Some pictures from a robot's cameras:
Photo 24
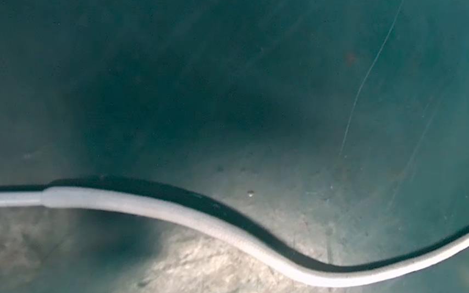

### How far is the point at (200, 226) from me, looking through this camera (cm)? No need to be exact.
Depth: 13 cm.

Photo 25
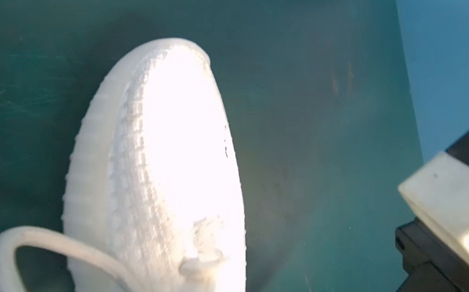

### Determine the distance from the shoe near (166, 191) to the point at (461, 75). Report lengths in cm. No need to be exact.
roughly 62 cm

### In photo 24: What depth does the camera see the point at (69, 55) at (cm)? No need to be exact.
It's roughly 11 cm from the lens.

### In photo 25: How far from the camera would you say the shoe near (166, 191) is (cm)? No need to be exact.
Somewhere near 12 cm.

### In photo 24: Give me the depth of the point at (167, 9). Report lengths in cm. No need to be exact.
It's about 11 cm away.

